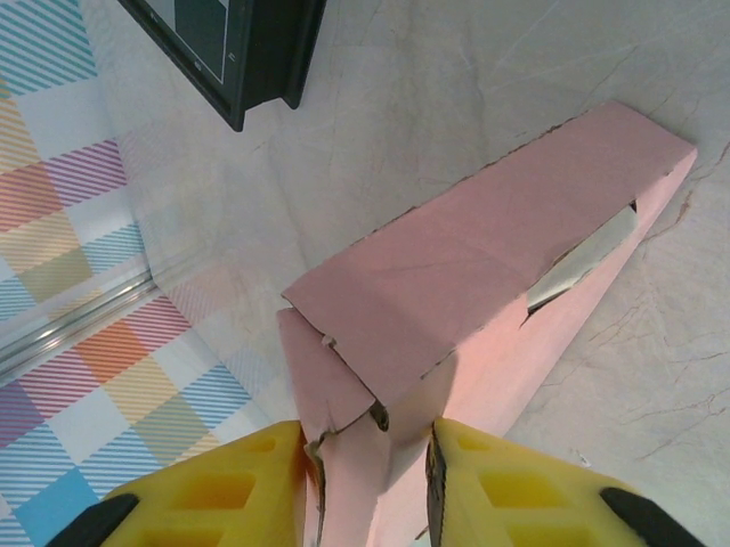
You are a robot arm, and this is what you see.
Distance of the spot at pixel (545, 328) from the lens (inches)? Round it.
=> In this image, the depth of the spot at pixel (545, 328) is roughly 5 inches.
How far away from the viewer does the spot at pixel (374, 317) sit (inches)? Round it.
=> Relative to the camera, the spot at pixel (374, 317) sits at a depth of 3 inches.
Which one's nearer, the spot at pixel (270, 506) or the spot at pixel (86, 250)?
=> From the camera's viewpoint, the closer of the spot at pixel (270, 506) and the spot at pixel (86, 250) is the spot at pixel (270, 506).
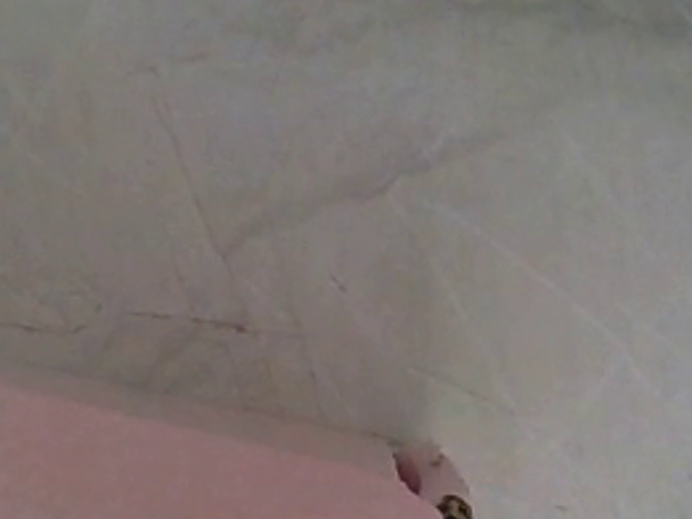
Distance of the spot at pixel (560, 470) from the lens (inches)? Round it.
=> In this image, the depth of the spot at pixel (560, 470) is roughly 9 inches.
How far away from the viewer does the spot at pixel (510, 266) sit (inches)? Round it.
=> Relative to the camera, the spot at pixel (510, 266) sits at a depth of 9 inches.
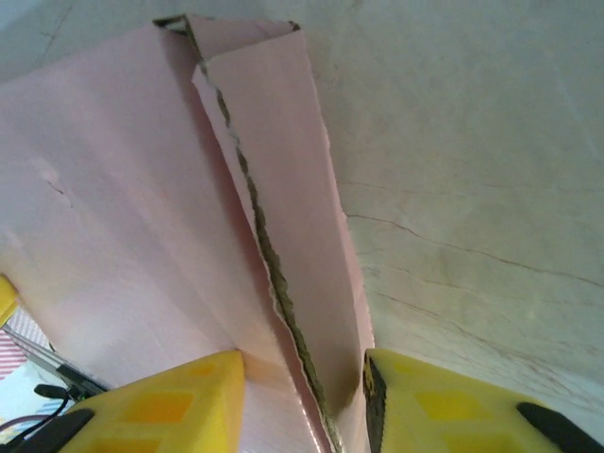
Distance of the spot at pixel (498, 269) from the lens (inches)? Round it.
=> In this image, the depth of the spot at pixel (498, 269) is roughly 3 inches.
How far away from the viewer does the spot at pixel (458, 302) sit (inches)? Round it.
=> Relative to the camera, the spot at pixel (458, 302) sits at a depth of 3 inches.
